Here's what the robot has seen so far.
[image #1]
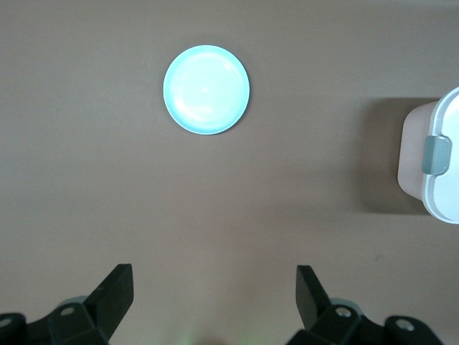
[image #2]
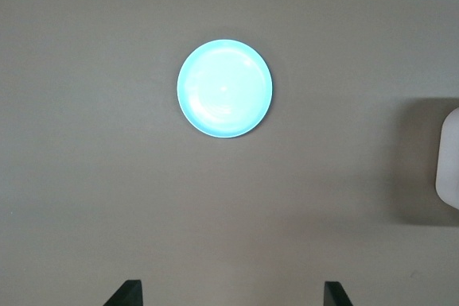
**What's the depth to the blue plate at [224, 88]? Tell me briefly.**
In camera coordinates, the blue plate at [224, 88] has a depth of 24.0 inches.

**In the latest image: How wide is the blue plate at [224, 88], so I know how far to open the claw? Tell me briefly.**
The width of the blue plate at [224, 88] is 7.3 inches.

